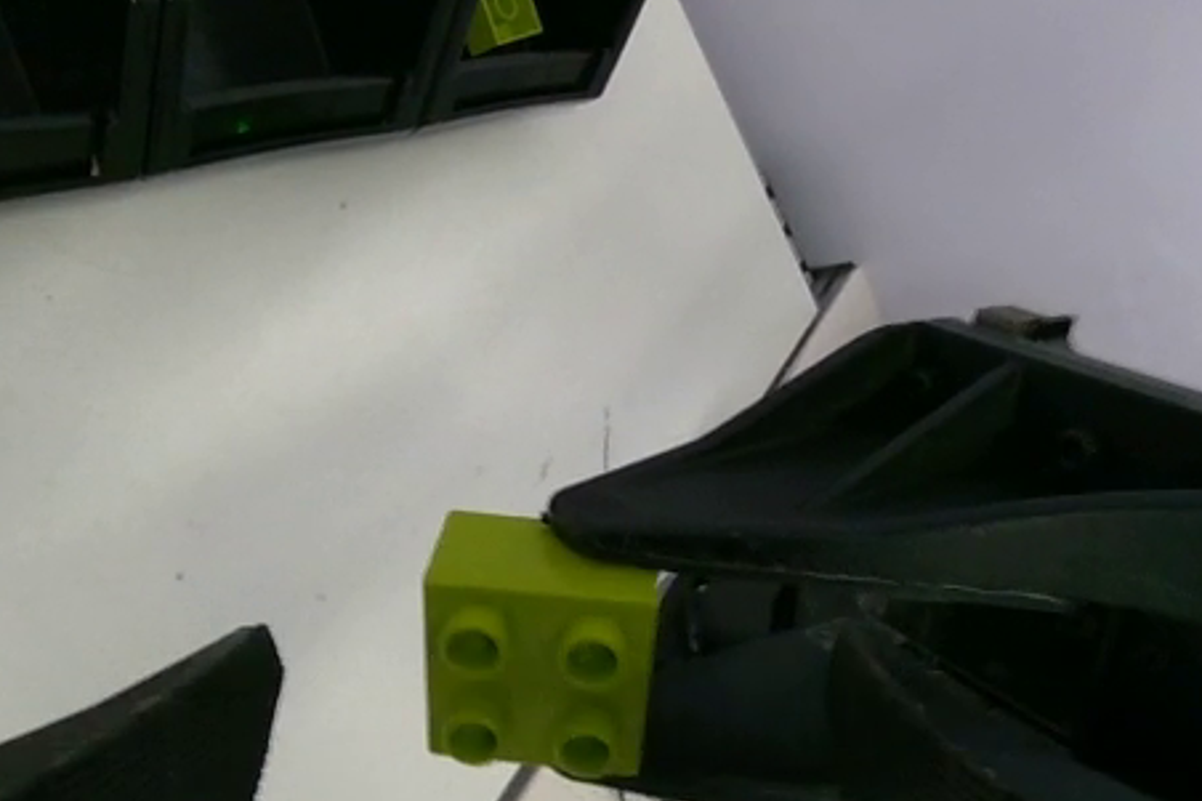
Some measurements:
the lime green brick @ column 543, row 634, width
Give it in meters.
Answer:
My estimate is 0.030 m.
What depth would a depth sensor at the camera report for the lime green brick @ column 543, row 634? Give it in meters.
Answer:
Somewhere near 0.139 m.
